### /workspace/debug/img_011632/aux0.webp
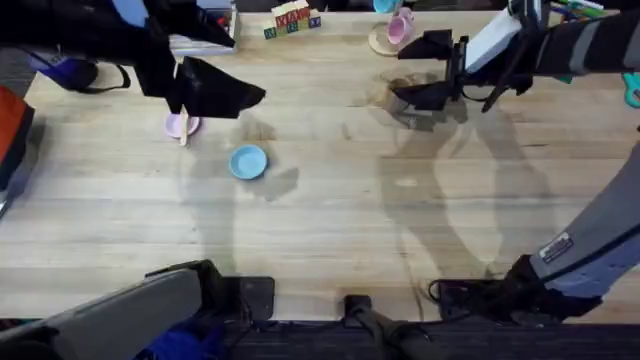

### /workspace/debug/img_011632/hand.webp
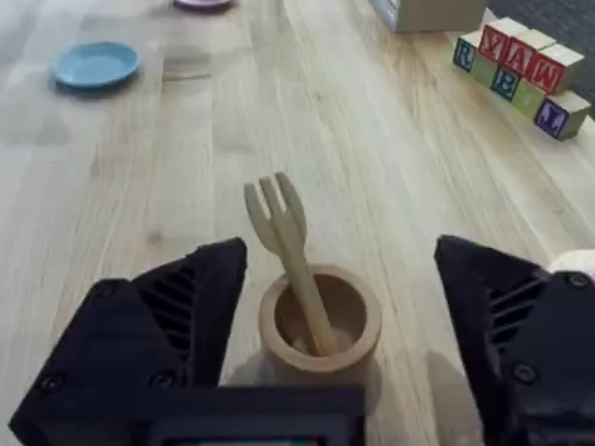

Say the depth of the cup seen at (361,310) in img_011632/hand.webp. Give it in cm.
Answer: 22.1
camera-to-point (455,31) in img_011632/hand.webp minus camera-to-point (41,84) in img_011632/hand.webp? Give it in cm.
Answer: 9.4
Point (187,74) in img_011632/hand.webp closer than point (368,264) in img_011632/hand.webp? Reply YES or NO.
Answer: NO.
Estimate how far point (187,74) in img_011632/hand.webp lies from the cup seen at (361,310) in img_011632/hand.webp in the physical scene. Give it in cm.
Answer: 33.0
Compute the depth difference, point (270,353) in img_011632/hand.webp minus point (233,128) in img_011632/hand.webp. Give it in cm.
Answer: -19.1
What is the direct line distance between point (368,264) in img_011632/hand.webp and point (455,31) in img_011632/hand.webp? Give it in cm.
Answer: 37.7
